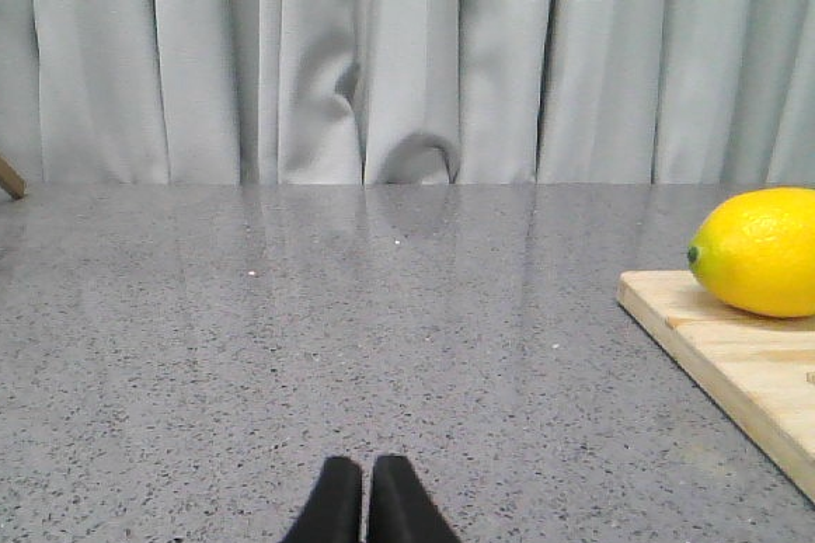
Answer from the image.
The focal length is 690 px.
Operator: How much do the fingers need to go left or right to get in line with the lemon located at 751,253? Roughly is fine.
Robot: Right: 18 centimeters.
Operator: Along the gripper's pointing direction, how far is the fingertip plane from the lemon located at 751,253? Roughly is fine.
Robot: 22 centimeters.
